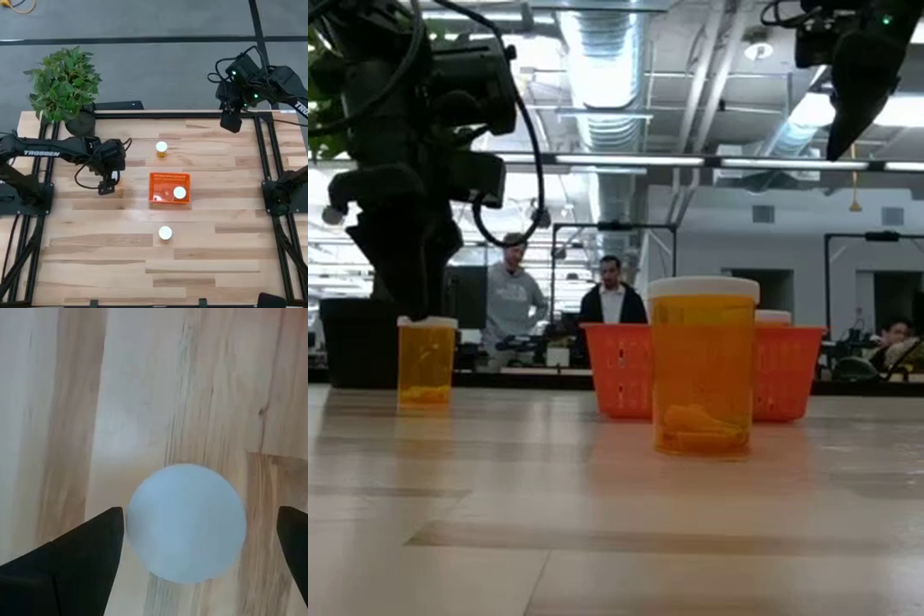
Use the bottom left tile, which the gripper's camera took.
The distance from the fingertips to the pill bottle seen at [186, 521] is 0.009 m.
